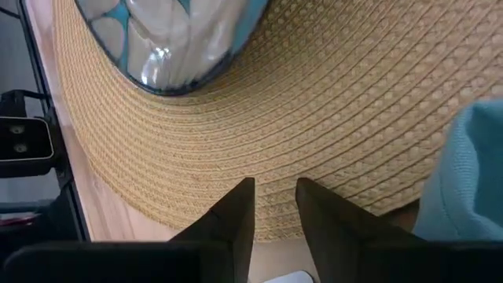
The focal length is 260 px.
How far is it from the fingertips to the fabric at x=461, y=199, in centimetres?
~6.2 cm
